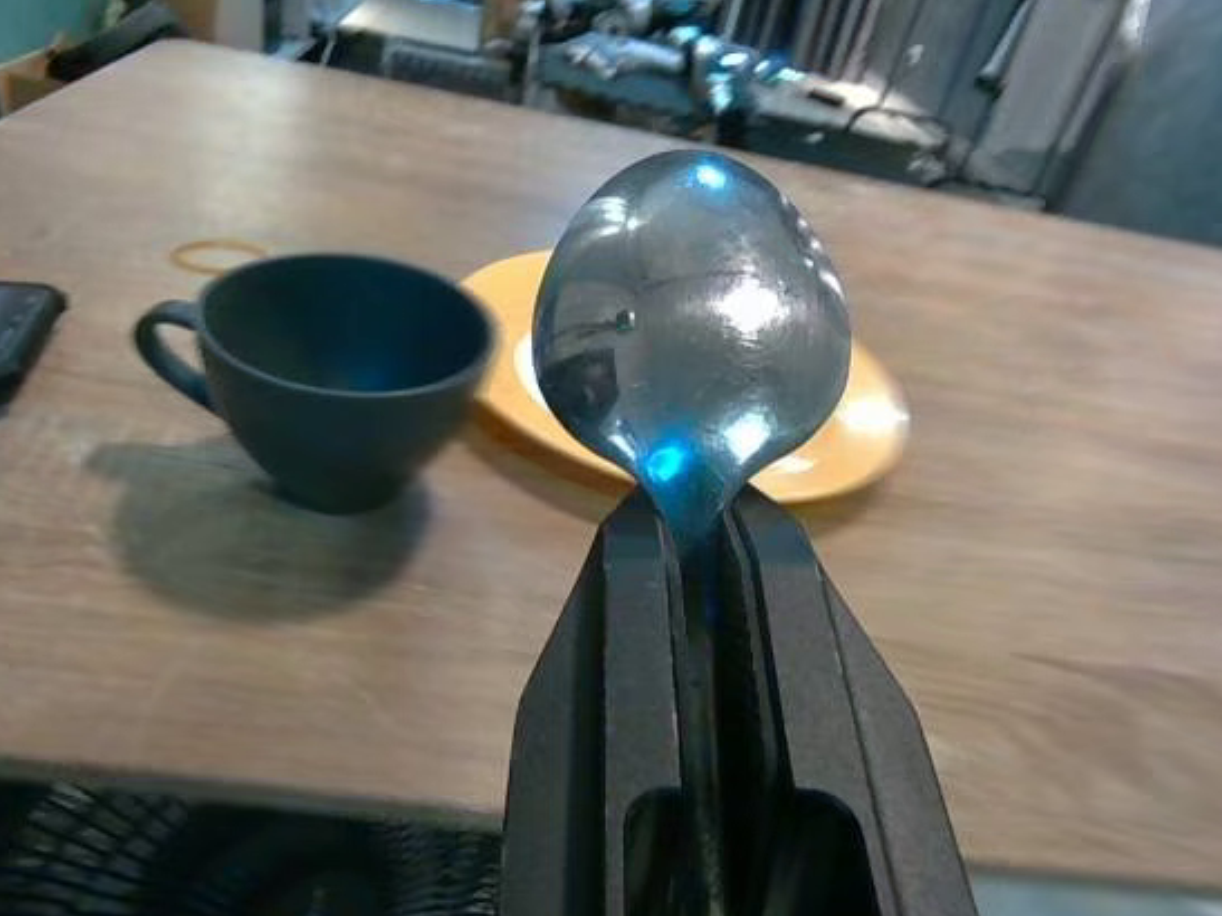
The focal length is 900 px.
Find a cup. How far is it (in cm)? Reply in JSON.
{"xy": [333, 374], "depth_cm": 33.1}
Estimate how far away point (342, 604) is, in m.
0.281
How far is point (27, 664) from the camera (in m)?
0.243
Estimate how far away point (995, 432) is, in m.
0.459
